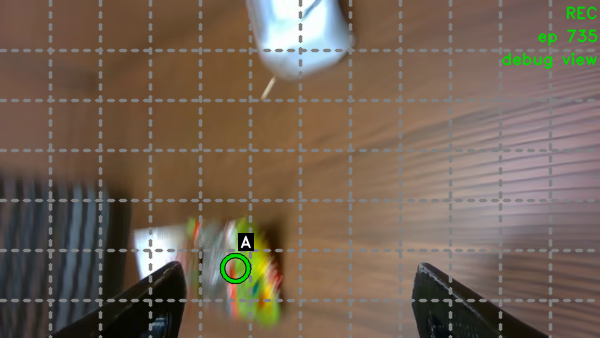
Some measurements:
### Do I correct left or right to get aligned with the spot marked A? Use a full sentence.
The lateral correction needed for the spot marked A is to the left.

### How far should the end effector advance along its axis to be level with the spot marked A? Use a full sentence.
The gripper's remaining advance to be level with the spot marked A is 0.202 m.

